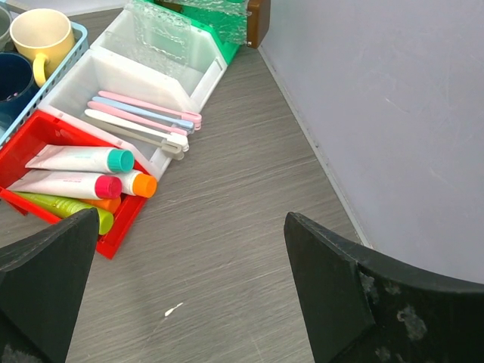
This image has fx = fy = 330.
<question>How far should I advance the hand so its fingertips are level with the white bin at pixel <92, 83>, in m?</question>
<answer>0.353 m</answer>
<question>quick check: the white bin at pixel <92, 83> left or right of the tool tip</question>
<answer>Left</answer>
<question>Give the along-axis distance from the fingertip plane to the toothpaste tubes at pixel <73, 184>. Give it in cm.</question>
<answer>16.1 cm</answer>
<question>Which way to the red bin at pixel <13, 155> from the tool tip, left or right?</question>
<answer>Left</answer>
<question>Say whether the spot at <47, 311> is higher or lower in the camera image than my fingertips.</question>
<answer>Lower</answer>
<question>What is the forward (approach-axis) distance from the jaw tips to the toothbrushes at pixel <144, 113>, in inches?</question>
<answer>12.0 in</answer>
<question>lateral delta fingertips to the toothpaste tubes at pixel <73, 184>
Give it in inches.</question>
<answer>Left by 5.5 in</answer>
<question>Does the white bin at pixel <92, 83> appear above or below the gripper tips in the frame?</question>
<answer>Above</answer>
